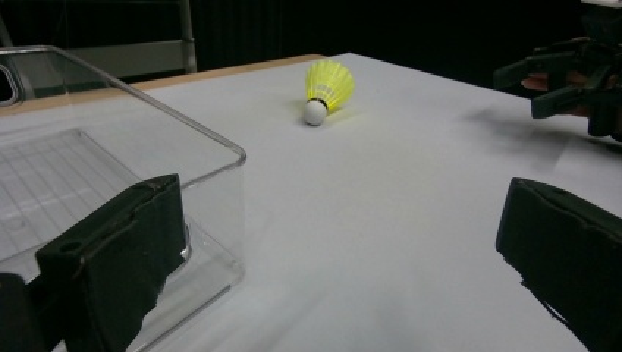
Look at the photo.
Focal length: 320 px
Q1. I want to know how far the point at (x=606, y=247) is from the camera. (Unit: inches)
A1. 2.4 inches

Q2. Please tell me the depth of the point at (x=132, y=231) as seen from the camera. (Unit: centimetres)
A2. 6.7 centimetres

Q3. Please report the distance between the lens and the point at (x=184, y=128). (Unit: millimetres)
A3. 173 millimetres

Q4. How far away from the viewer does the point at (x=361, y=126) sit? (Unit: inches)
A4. 14.9 inches

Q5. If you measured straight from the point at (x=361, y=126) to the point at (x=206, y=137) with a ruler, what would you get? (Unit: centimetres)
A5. 25.0 centimetres

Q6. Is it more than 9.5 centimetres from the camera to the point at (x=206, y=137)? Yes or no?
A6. yes

